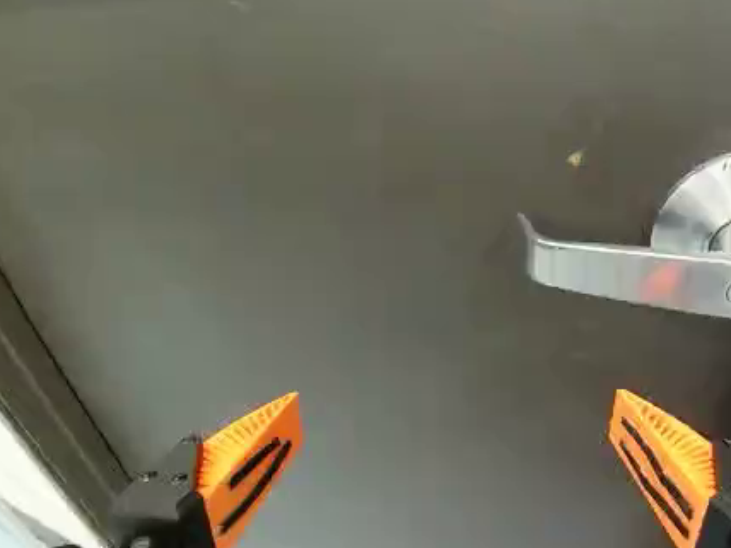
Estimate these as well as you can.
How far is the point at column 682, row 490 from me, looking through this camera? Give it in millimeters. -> Approximately 102 mm
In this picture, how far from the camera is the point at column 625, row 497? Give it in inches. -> Approximately 11.4 in
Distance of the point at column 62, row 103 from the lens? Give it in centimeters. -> Approximately 42.0 cm
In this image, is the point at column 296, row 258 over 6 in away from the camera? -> Yes
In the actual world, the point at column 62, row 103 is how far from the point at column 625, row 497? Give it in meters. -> Approximately 0.596 m
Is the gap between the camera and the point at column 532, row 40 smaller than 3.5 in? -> No
